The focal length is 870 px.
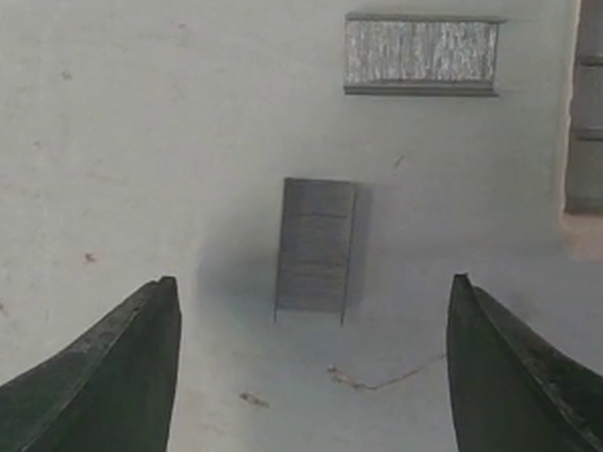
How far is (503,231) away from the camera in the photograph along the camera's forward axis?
160 millimetres

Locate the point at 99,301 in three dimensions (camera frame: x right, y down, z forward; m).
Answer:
(-0.038, 0.014, 0.164)

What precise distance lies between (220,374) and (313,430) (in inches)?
0.88

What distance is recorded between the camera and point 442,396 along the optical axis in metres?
0.17

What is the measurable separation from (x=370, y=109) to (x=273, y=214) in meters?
0.03

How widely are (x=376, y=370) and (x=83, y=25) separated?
8.4cm

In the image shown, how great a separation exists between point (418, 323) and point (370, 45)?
0.178ft

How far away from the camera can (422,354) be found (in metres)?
0.17

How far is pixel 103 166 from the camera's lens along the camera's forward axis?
155mm

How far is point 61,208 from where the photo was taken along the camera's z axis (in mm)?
157

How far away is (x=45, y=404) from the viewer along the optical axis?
92mm

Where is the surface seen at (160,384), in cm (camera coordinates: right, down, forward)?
(-2.1, 2.3, 13.0)

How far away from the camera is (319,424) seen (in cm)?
17.5

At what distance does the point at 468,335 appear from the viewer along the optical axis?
0.13 m

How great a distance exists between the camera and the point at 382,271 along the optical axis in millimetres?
163

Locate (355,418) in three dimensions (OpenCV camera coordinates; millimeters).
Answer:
(11, 38, 174)

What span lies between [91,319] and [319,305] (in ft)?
0.14

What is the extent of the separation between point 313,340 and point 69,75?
0.07 meters
